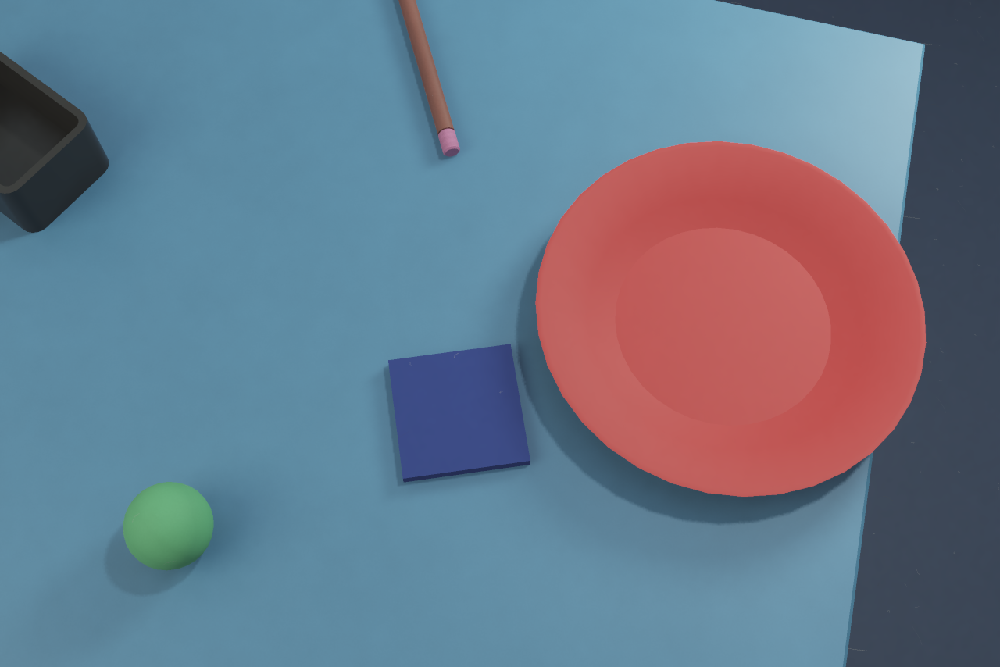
Distance of the tile at (458,413) from the lens? In centimeters, please. Answer in JSON.
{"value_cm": 62.6}

what depth is pixel (151,518) at
In centimeters, please. Answer in JSON.
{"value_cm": 56.4}

What's the depth of the plate at (730,319) in this frame? In centimeters, please. Answer in JSON.
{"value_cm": 65.4}

Less than 30 cm from the camera: is that where the ball at (168,526) is? Answer in JSON.
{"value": false}

What's the distance to pixel (166,483) from the camera position? In centimeters, please. Answer in JSON.
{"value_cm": 58.2}

Between pixel (526,456) and pixel (928,326), which is further from where the shot was taken? Answer in JSON.
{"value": "pixel (928,326)"}

